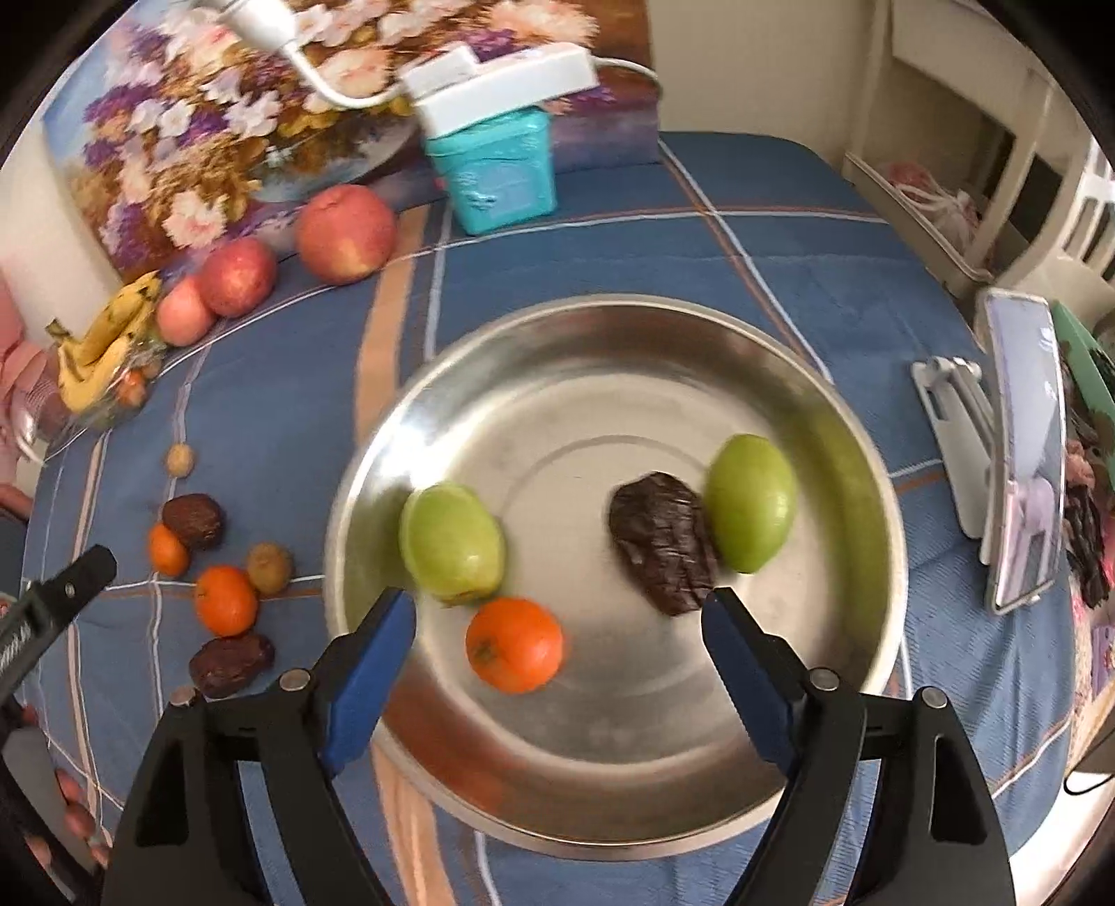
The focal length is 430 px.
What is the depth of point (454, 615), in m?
0.172
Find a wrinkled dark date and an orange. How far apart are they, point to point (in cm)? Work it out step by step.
Wrinkled dark date: pixel (656, 517), depth ≈ 14.7 cm
Orange: pixel (226, 602), depth ≈ 16.2 cm
Offset across the image ≈ 20.7 cm
Depth offset = 16.2 − 14.7 = 1.5 cm
Total distance = √(offset across the image² + depth offset²) = √(20.7² + 1.5²) = 20.8 cm
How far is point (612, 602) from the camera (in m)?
0.168
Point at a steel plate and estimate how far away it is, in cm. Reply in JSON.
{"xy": [551, 407], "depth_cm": 20.3}
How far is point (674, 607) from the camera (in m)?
0.148
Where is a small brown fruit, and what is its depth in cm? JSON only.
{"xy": [269, 561], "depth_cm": 17.4}
